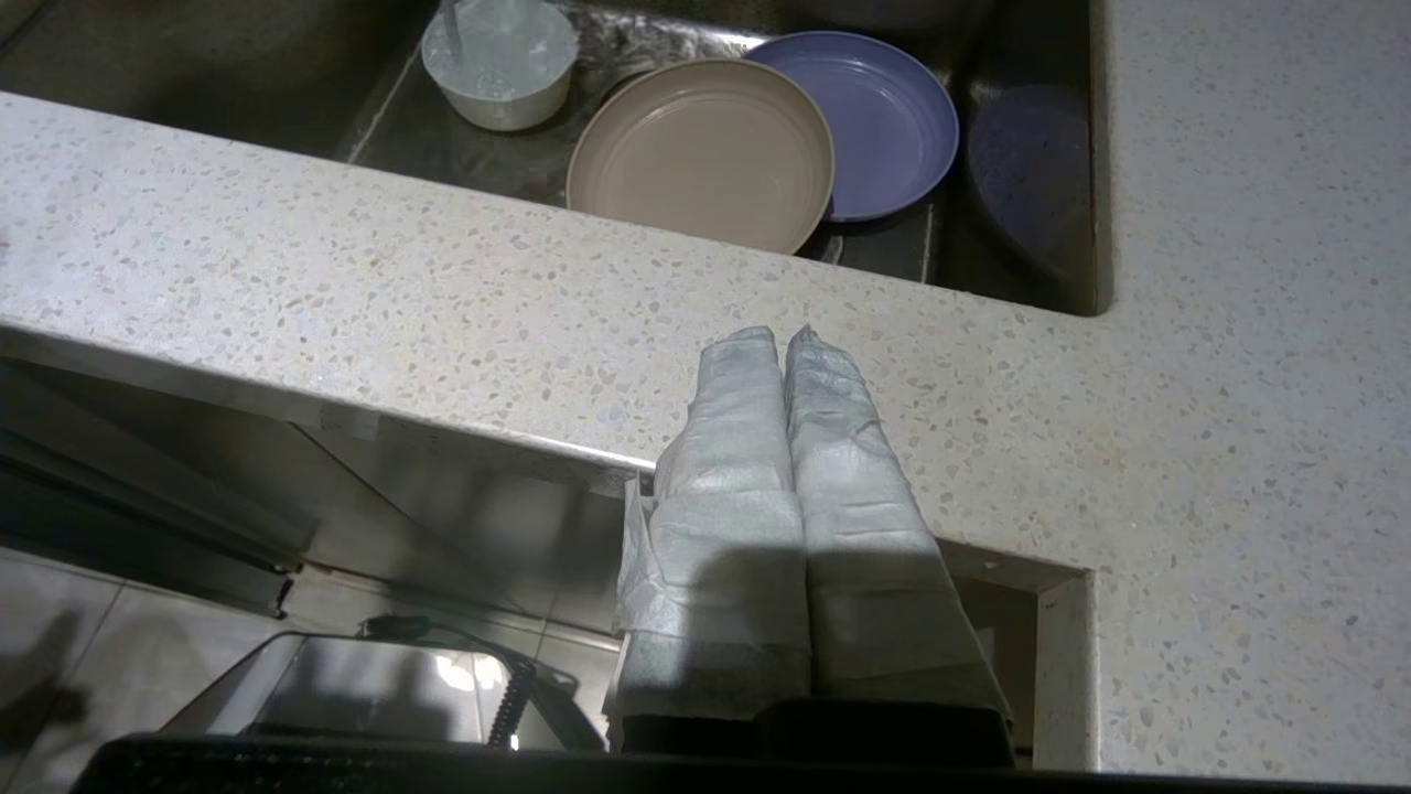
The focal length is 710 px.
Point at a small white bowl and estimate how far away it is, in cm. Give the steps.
Position in the image: (502, 60)
Edge pixels: (423, 66), (572, 66)
Apparent size = 572 - 423 = 149 px
Real size: about 11.1 cm
Depth = focal length * real size / apparent size = 710 * 11.1 / 149 = 52.9 cm
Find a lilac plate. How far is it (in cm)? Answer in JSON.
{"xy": [893, 122], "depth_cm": 55.5}
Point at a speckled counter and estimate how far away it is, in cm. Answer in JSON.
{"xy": [332, 298], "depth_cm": 25.4}
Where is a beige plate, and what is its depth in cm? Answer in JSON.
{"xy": [700, 151], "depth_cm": 51.7}
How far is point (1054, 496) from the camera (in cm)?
23.5
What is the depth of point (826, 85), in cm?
57.3
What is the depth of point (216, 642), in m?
0.963
